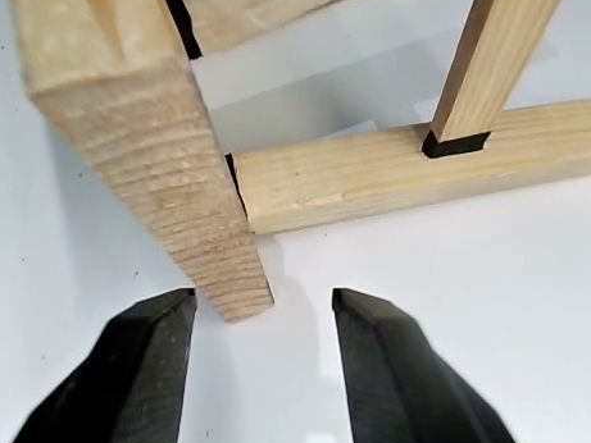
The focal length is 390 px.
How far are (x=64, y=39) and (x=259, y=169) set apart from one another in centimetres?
11.8

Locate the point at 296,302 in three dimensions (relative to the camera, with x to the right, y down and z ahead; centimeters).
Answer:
(0.1, 3.6, 17.0)

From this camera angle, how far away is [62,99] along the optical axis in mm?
62

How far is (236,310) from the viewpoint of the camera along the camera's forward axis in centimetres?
15.2

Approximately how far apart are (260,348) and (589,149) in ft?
0.570

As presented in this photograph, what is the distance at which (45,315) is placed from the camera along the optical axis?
17.2cm

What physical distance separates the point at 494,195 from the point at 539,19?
8.2 centimetres

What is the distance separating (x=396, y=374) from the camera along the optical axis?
0.062 m

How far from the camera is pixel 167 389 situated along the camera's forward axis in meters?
0.073

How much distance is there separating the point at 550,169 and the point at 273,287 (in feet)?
0.453

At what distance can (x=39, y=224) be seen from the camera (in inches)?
7.88

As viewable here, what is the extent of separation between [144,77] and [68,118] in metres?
0.014

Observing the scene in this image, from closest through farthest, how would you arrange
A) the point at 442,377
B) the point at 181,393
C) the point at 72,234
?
the point at 442,377 → the point at 181,393 → the point at 72,234

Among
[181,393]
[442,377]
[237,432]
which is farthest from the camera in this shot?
[237,432]

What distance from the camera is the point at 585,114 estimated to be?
201mm

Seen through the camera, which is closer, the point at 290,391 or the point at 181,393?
the point at 181,393

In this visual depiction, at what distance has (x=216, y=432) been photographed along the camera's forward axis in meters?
0.141

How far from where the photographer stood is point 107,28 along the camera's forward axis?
65 millimetres

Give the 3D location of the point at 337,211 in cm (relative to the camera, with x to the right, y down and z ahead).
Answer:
(1.9, -0.4, 18.1)

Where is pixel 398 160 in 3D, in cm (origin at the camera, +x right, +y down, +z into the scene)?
(4.6, -2.7, 18.4)

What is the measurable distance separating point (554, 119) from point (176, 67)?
195 millimetres

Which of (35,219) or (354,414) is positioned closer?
(354,414)

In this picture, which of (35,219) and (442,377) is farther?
(35,219)
